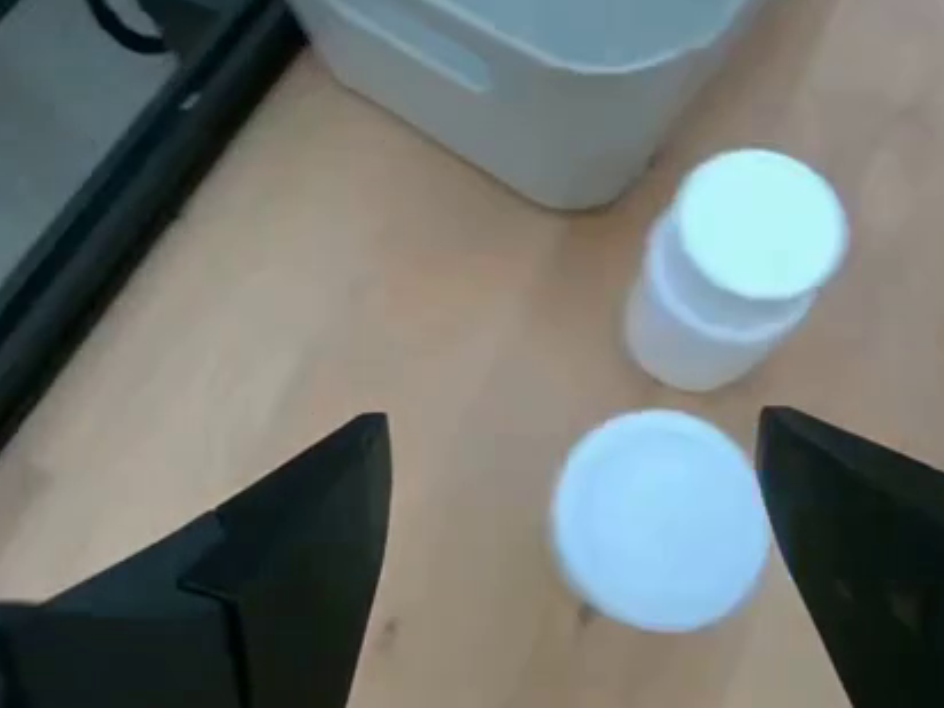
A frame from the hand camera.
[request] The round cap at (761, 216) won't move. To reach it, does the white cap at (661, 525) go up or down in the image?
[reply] up
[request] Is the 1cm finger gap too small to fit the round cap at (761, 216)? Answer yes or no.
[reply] yes
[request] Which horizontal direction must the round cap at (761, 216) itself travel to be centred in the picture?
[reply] left
